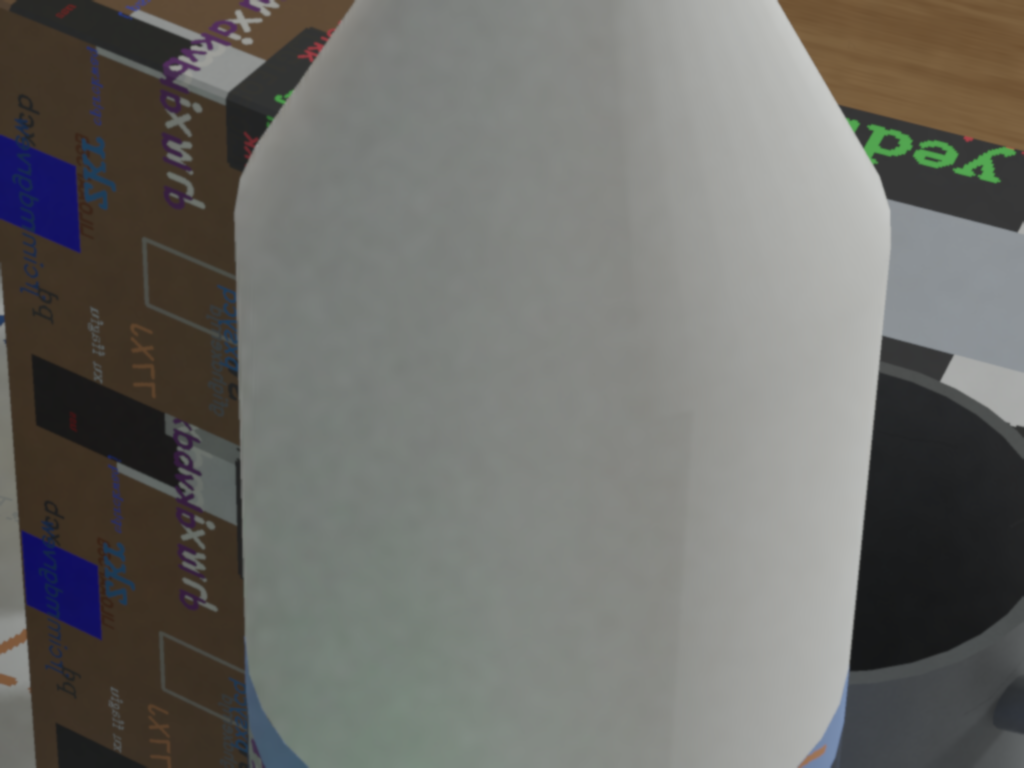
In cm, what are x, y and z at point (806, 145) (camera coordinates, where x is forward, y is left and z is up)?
(54.2, -3.8, 3.1)

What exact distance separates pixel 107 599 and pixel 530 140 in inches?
9.08

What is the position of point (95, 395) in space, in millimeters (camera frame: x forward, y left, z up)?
(702, 70, -2)

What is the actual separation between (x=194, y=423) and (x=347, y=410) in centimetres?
15.3

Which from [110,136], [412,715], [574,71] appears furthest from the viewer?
[110,136]

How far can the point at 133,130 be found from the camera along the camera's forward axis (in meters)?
0.66

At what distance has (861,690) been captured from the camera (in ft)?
2.28

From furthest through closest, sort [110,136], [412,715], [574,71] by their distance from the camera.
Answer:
[110,136] > [412,715] > [574,71]

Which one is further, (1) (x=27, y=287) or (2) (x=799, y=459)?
(1) (x=27, y=287)

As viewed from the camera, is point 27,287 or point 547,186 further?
point 27,287

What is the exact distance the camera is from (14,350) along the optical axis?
2.323 ft

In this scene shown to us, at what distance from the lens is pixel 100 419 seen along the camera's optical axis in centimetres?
70.5

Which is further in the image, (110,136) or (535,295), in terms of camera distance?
(110,136)

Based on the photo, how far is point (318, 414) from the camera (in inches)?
21.55

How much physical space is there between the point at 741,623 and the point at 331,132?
3.41 inches

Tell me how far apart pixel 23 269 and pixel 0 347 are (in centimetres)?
21.4

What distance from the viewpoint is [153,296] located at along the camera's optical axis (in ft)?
2.23

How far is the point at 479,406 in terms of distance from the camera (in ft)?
1.74

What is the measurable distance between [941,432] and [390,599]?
220 millimetres

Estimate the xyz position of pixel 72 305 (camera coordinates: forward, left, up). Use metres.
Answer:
(0.693, 0.072, 0.013)

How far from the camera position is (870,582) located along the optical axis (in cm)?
78.7

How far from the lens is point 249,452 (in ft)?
1.89

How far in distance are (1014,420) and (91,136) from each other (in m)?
0.29
